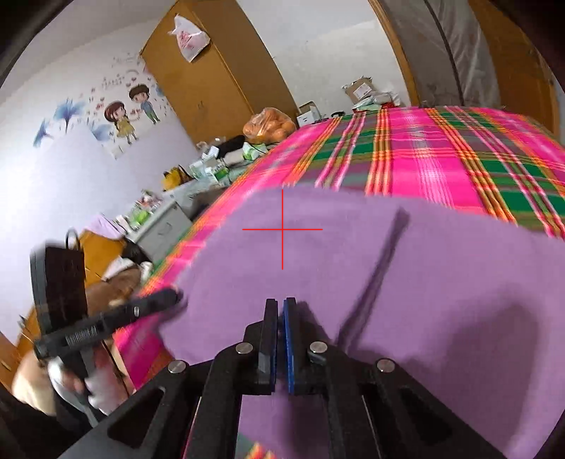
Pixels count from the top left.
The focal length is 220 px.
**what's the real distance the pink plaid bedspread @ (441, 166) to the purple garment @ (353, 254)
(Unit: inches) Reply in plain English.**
The purple garment @ (353, 254) lies at a distance from the pink plaid bedspread @ (441, 166) of about 7 in.

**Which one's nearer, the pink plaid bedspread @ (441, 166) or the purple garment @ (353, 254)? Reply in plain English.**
Of the pink plaid bedspread @ (441, 166) and the purple garment @ (353, 254), the shallower in depth is the purple garment.

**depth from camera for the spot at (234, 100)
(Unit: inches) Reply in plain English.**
Along the camera's viewing axis, the spot at (234, 100) is 47 in out.

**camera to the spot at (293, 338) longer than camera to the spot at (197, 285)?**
No

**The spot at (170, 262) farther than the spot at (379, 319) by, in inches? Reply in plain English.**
Along the optical axis, the spot at (170, 262) is offset behind the spot at (379, 319) by 8 in.

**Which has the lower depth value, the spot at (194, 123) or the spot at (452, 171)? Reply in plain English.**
Comparing the spot at (194, 123) and the spot at (452, 171), the smaller distance from the camera belongs to the spot at (452, 171).

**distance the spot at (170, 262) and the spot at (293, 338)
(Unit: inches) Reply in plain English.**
The distance of the spot at (170, 262) from the spot at (293, 338) is about 11 in.

